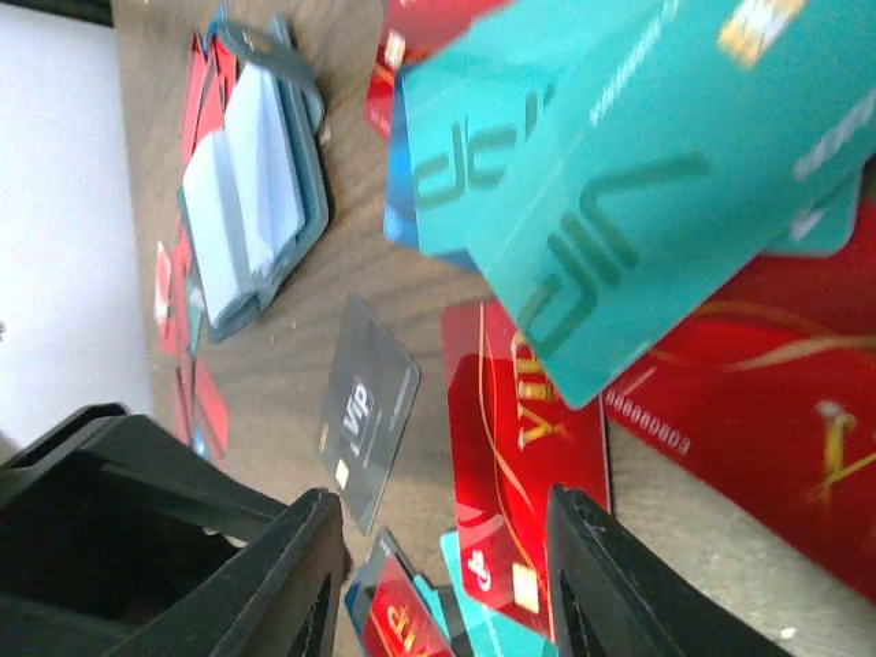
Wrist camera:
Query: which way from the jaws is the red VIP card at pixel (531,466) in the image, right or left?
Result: Right
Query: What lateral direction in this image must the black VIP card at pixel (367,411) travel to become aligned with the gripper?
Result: Right
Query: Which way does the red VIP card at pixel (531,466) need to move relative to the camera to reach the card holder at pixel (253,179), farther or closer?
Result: Farther
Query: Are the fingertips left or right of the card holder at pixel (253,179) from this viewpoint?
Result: Right
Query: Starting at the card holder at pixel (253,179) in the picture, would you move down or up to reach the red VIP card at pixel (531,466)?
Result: Down
